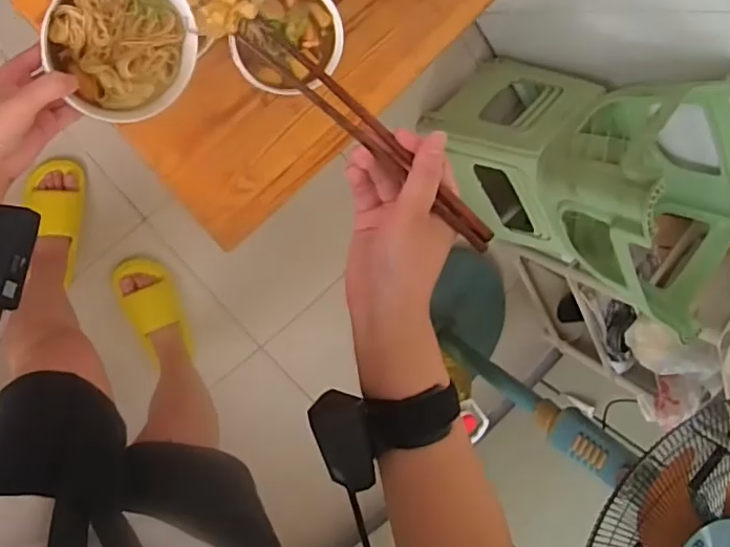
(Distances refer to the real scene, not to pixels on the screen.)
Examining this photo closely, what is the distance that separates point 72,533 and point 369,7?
650 millimetres

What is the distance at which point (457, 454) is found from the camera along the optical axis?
0.433 metres

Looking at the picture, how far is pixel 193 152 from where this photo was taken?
0.713 meters

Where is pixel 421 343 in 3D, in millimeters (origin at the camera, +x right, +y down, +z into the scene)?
(37, 45, 418)

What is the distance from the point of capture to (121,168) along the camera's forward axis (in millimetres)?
1179

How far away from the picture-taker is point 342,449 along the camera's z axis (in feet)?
1.378

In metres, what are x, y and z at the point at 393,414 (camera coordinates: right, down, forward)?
(0.022, 0.094, 0.425)

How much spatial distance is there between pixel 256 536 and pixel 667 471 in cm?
61.9

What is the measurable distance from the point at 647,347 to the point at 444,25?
72.2 cm

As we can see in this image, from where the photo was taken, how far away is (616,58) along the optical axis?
3.577 feet

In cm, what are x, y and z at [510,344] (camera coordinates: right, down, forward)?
(40.6, 20.3, 174.7)

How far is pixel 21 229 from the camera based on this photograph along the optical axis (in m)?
0.384

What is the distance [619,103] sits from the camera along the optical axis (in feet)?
3.646

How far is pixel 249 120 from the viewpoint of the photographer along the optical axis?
723 mm

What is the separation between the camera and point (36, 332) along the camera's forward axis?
766 millimetres
